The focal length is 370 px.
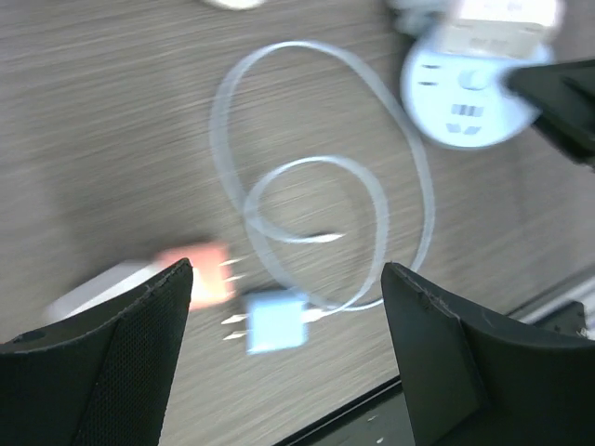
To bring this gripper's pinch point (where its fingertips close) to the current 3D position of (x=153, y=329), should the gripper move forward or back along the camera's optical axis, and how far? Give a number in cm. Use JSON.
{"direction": "back", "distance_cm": 4.2}

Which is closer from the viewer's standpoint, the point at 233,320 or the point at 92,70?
the point at 92,70

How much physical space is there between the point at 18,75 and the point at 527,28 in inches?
12.13

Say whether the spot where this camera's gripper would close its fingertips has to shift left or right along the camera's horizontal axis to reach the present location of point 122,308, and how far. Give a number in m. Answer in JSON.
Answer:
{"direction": "left", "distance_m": 0.043}

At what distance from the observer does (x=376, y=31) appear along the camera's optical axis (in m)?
0.296

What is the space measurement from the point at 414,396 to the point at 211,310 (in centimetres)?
19.2

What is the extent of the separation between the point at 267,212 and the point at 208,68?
0.111 m

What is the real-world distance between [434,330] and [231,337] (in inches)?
8.47

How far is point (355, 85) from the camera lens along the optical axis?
0.296 metres

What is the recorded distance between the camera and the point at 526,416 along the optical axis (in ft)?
0.208

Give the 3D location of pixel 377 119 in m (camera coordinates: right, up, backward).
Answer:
(0.067, 0.089, -0.307)

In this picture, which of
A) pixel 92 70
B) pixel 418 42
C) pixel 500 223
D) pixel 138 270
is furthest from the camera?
pixel 500 223

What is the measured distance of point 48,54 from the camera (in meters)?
0.219

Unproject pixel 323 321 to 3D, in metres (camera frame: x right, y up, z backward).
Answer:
(0.022, -0.082, -0.313)

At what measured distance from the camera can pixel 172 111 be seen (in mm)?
249

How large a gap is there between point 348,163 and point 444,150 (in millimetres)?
102

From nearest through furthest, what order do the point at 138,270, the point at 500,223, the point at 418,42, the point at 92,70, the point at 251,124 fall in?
1. the point at 138,270
2. the point at 92,70
3. the point at 251,124
4. the point at 418,42
5. the point at 500,223

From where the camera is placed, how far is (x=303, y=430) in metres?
0.318

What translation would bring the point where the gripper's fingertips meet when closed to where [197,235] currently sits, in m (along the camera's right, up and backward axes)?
(-0.070, 0.011, -0.116)

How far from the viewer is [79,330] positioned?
3.16 inches

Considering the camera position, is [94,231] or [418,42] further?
[418,42]

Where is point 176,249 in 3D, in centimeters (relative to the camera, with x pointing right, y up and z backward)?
(-8.3, -1.7, -24.6)

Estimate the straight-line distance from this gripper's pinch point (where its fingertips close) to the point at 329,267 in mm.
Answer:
162

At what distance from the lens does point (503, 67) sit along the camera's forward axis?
26.2 cm

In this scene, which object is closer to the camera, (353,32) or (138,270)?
(138,270)

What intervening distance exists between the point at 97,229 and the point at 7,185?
0.055 meters

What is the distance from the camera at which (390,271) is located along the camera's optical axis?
0.140 m
